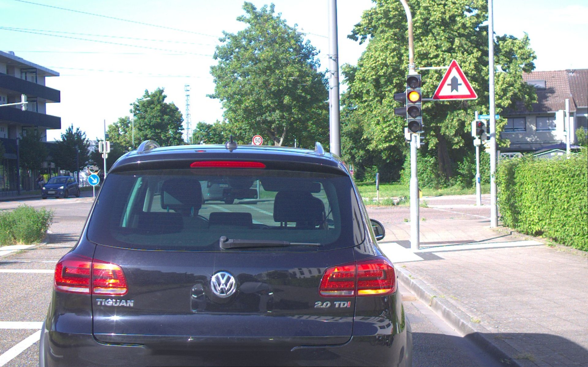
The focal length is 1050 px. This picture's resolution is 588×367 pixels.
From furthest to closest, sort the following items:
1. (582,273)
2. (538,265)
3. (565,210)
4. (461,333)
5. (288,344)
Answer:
(565,210) > (538,265) > (582,273) > (461,333) > (288,344)

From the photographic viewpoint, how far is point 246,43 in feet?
223

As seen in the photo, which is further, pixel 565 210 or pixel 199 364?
pixel 565 210

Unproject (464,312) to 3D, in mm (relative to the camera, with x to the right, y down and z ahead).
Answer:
(1789, 1368, 10898)

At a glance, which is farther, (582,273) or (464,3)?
(464,3)

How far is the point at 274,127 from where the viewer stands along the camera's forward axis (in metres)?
69.1

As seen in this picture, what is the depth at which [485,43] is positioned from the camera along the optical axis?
51140mm

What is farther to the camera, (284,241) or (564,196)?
(564,196)

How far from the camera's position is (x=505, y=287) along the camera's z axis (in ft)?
42.0

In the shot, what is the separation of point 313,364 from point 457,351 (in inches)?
189

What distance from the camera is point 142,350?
15.1 feet

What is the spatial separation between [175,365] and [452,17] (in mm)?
45966

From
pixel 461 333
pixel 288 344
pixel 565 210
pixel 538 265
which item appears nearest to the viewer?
pixel 288 344

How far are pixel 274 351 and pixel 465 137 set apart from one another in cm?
4508

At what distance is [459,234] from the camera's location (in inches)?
888

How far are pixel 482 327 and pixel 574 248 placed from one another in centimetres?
872

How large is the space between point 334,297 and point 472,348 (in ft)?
16.0

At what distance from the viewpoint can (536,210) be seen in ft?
68.0

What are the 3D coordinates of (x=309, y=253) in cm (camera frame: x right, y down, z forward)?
(8, 34, 480)

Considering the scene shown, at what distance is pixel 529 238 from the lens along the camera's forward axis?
68.6ft

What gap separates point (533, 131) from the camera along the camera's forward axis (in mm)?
70962

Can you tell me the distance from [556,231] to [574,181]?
2093mm

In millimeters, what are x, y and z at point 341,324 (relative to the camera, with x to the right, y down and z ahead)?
(224, 660, 4794)
